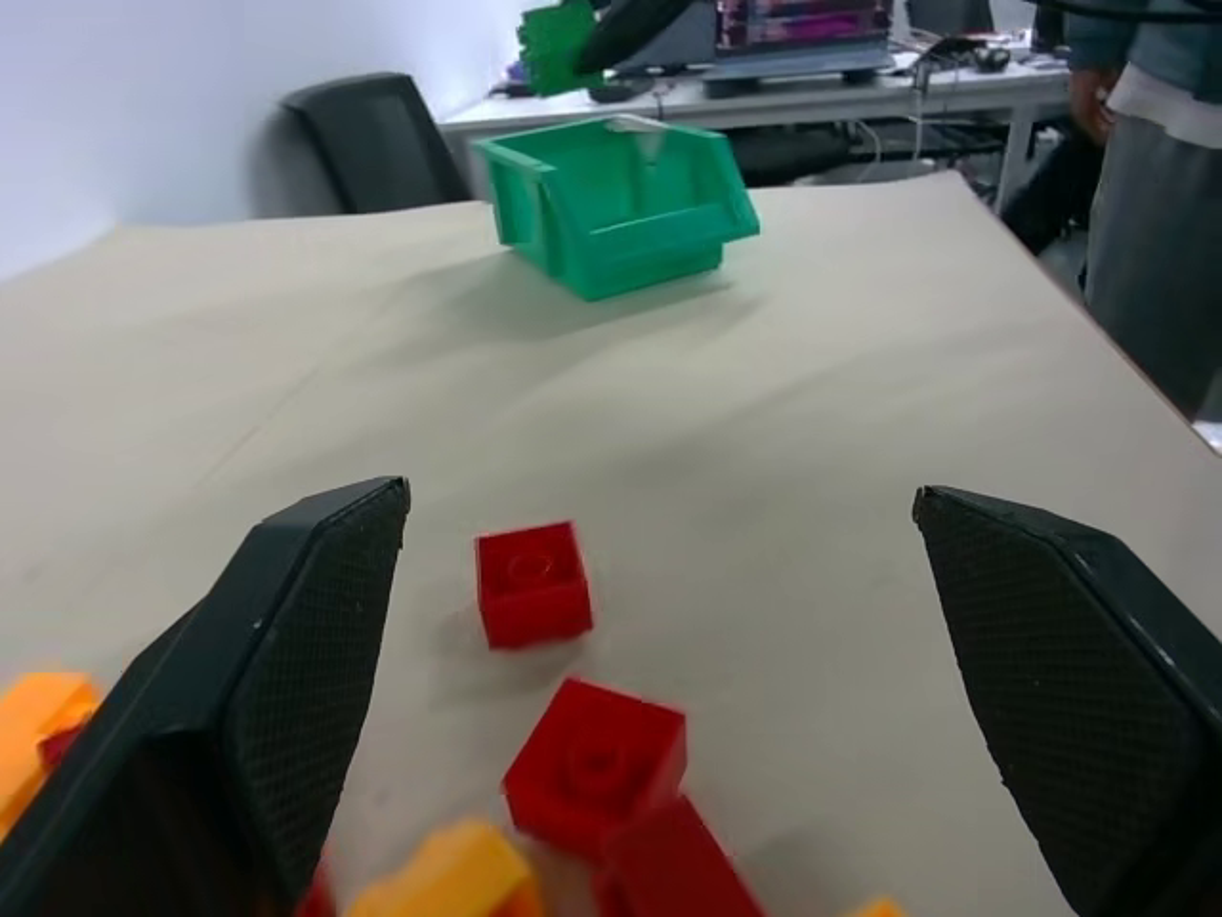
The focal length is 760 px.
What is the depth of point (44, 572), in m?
0.302
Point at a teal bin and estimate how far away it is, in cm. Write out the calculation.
Pixel: (621, 201)
Edges: (498, 230), (738, 174)
Size in the image = sqrt((738 - 498)^2 + (230 - 174)^2) = 246 px
Physical size: about 18.7 cm
Depth = focal length * physical size / size in the image = 760 * 18.7 / 246 = 57.8 cm
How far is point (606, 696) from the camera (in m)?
0.191
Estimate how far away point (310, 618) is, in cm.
7.0
